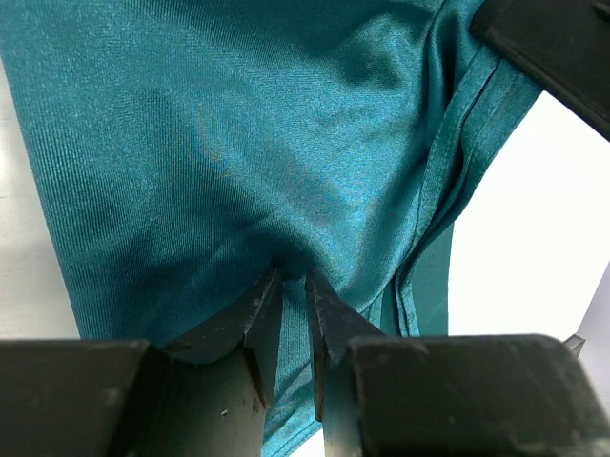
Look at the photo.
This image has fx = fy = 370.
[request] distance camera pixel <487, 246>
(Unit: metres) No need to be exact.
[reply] 0.27 m.
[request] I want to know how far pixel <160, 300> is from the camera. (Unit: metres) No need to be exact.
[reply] 0.12 m.
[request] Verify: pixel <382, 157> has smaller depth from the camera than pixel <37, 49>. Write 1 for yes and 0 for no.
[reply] 0
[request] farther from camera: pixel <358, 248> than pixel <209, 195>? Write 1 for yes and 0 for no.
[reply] 1
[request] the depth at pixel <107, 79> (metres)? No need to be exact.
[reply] 0.09 m.
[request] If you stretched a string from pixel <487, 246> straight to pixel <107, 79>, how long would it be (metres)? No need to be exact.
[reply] 0.26 m.
